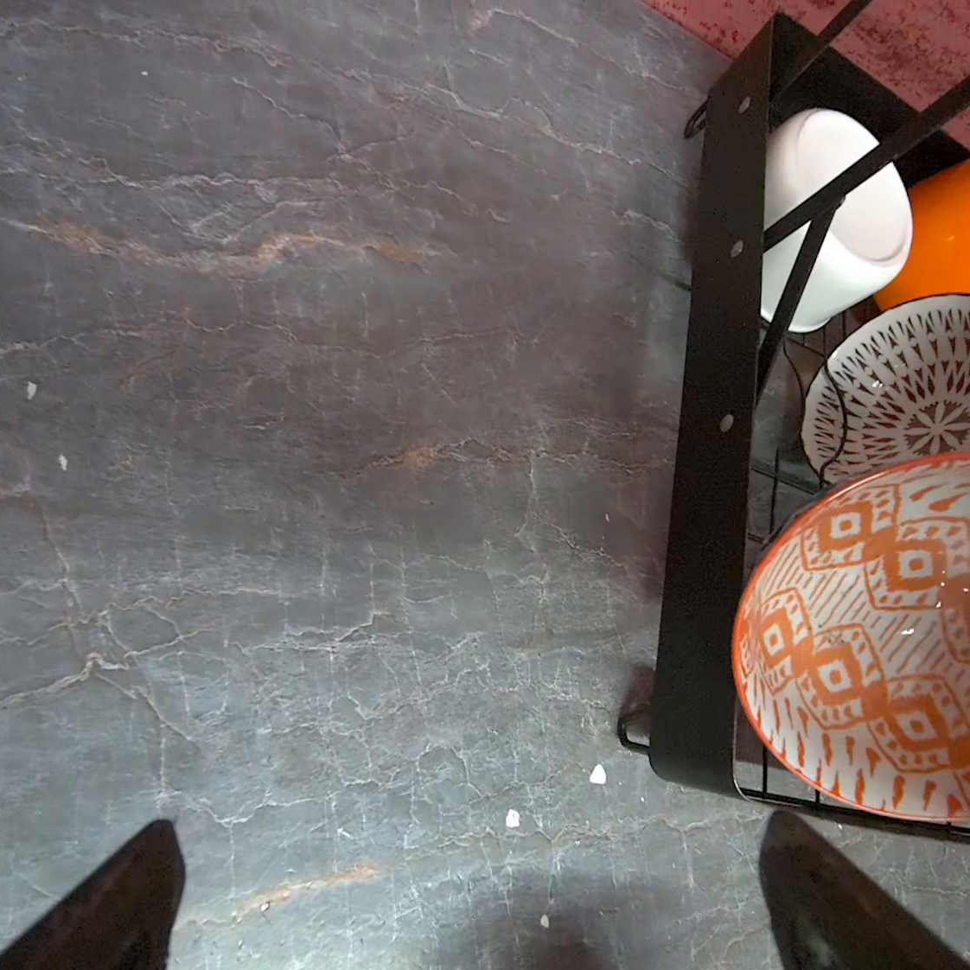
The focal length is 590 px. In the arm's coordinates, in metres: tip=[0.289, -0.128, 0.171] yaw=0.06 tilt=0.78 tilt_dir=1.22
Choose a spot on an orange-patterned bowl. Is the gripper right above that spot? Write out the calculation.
Orange-patterned bowl: at (913, 596)
Where the gripper would land: (321, 741)
Gap right in the picture ≈ 0.198 m
Gap up in the picture ≈ 0.049 m
Picture right, in the arm's axes = (cos(yaw), sin(yaw)) = (cos(0.06), sin(0.06)) = (0.998, 0.060)
Picture up, in the arm's axes = (-sin(yaw), cos(yaw)) = (-0.060, 0.998)
Move = gap right · picture right + gap up · picture up = 0.198 · (0.998, 0.060) + 0.049 · (-0.060, 0.998) = (0.195, 0.061) m
Target = tip + move = (0.289, -0.128) + (0.195, 0.061) = (0.484, -0.067) m
Length of the move = √(0.195² + 0.061²) = 0.204 m
Lined up (within 0.02 m)? 0.204 ≥ 0.02, so no
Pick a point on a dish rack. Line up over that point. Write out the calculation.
Dish rack: at (694, 697)
Where the gripper would land: (321, 741)
Gap right in the picture ≈ 0.148 m
Gap up in the picture ≈ 0.014 m
Picture right, in the arm's axes = (cos(yaw), sin(yaw)) = (cos(0.06), sin(0.06)) = (0.998, 0.060)
Picture up, in the arm's axes = (-sin(yaw), cos(yaw)) = (-0.060, 0.998)
Move = gap right · picture right + gap up · picture up = 0.148 · (0.998, 0.060) + 0.014 · (-0.060, 0.998) = (0.147, 0.023) m
Target = tip + move = (0.289, -0.128) + (0.147, 0.023) = (0.436, -0.105) m
Length of the move = √(0.147² + 0.023²) = 0.149 m
Already lined up (within 0.02 m)? 0.149 ≥ 0.02, so no
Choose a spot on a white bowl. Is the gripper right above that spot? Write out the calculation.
White bowl: at (820, 138)
Where the gripper would land: (321, 741)
Gap right in the picture ≈ 0.240 m
Gap up in the picture ≈ 0.286 m
Picture right, in the arm's axes = (cos(yaw), sin(yaw)) = (cos(0.06), sin(0.06)) = (0.998, 0.060)
Picture up, in the arm's axes = (-sin(yaw), cos(yaw)) = (-0.060, 0.998)
Move = gap right · picture right + gap up · picture up = 0.240 · (0.998, 0.060) + 0.286 · (-0.060, 0.998) = (0.222, 0.300) m
Target = tip + move = (0.289, -0.128) + (0.222, 0.300) = (0.511, 0.172) m
Length of the move = √(0.222² + 0.300²) = 0.373 m
Lined up (within 0.02 m)? 0.373 ≥ 0.02, so no
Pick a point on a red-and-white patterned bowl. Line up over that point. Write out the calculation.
Red-and-white patterned bowl: at (936, 376)
Where the gripper would land: (321, 741)
Gap right in the picture ≈ 0.340 m
Gap up in the picture ≈ 0.181 m
Picture right, in the arm's axes = (cos(yaw), sin(yaw)) = (cos(0.06), sin(0.06)) = (0.998, 0.060)
Picture up, in the arm's axes = (-sin(yaw), cos(yaw)) = (-0.060, 0.998)
Move = gap right · picture right + gap up · picture up = 0.340 · (0.998, 0.060) + 0.181 · (-0.060, 0.998) = (0.328, 0.201) m
Target = tip + move = (0.289, -0.128) + (0.328, 0.201) = (0.617, 0.073) m
Length of the move = √(0.328² + 0.201²) = 0.385 m
Already lined up (within 0.02 m)? 0.385 ≥ 0.02, so no
